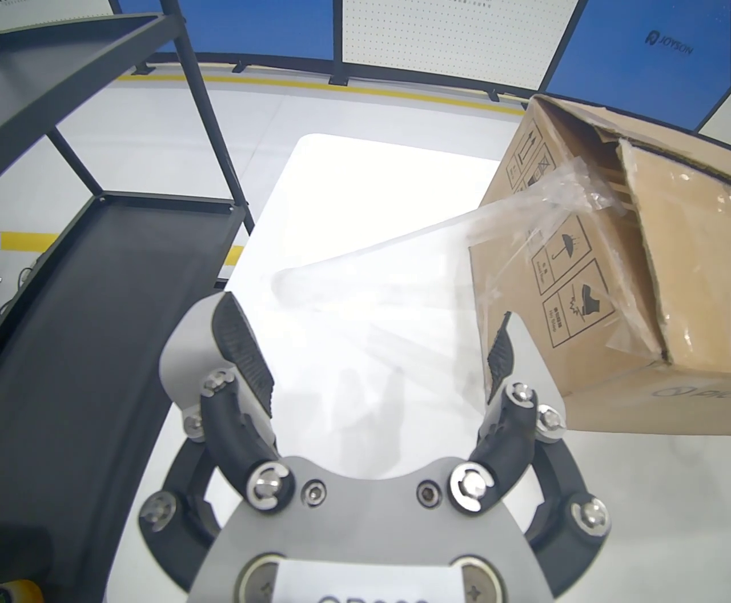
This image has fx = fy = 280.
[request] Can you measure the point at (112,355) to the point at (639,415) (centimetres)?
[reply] Approx. 68.9 cm
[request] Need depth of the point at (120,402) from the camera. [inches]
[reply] Approx. 16.0 in
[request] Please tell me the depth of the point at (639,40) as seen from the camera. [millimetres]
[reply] Approx. 1582 mm
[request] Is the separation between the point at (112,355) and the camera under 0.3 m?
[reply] No
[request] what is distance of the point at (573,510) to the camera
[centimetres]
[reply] Approx. 6.2 cm
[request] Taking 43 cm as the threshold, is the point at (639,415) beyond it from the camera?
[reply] No
